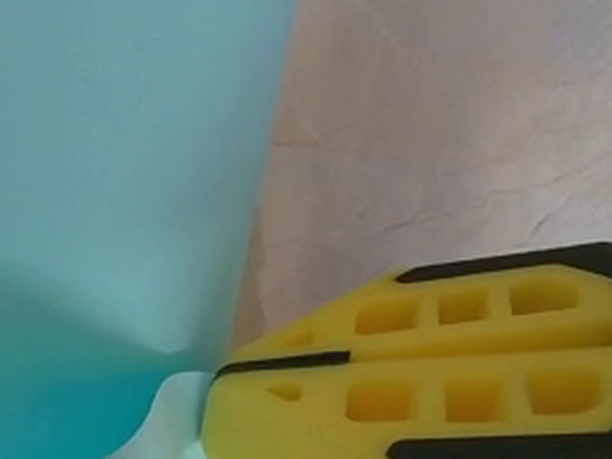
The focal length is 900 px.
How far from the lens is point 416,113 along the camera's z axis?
7.47 inches

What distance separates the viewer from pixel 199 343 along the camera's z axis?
0.148m

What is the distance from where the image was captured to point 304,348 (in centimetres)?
14.2

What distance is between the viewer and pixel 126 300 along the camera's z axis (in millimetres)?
132

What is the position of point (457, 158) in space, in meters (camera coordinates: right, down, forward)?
(0.033, -0.016, 0.210)

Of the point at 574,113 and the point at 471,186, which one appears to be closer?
the point at 471,186

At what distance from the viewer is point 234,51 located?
5.49 inches

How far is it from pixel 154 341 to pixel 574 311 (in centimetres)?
6.3

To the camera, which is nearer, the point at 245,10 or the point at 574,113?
the point at 245,10

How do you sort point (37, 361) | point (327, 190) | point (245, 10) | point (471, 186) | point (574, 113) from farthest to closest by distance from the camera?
point (574, 113)
point (471, 186)
point (327, 190)
point (245, 10)
point (37, 361)

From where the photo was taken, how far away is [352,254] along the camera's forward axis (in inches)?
7.17

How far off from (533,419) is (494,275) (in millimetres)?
40

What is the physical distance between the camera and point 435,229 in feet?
0.686

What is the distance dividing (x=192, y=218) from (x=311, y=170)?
0.031 metres

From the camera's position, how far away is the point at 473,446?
0.113 meters

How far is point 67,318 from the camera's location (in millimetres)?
122

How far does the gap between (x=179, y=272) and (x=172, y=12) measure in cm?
4.0

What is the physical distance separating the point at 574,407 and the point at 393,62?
0.079 meters

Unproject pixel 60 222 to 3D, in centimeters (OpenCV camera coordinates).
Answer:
(-3.3, -0.1, 11.8)

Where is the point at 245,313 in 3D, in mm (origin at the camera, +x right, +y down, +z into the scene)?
(-11, 15, 157)

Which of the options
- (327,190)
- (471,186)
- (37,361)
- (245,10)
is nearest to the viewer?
(37,361)

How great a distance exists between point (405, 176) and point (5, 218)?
0.101m

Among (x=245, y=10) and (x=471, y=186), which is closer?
(x=245, y=10)
